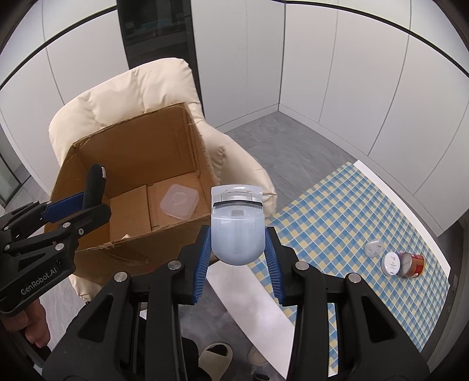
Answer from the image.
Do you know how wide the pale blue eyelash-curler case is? 3.6 centimetres.
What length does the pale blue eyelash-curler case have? 5.7 centimetres.
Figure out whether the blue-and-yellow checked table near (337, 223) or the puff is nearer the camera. The puff.
